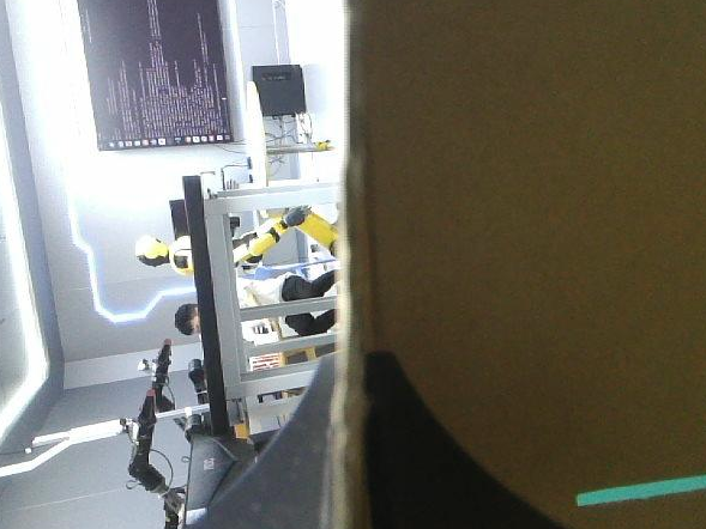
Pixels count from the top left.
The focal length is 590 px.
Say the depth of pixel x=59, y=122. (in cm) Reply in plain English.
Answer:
The depth of pixel x=59, y=122 is 496.8 cm.
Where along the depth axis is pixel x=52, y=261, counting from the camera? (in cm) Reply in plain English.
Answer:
The camera is separated from pixel x=52, y=261 by 522.6 cm.
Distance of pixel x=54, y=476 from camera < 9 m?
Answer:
yes
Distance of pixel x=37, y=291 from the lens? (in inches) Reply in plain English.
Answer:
Measured from the camera, pixel x=37, y=291 is 201.6 in away.
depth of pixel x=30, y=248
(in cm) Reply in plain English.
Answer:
From the viewpoint of this photo, pixel x=30, y=248 is 503.0 cm away.
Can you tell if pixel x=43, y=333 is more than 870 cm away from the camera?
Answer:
no
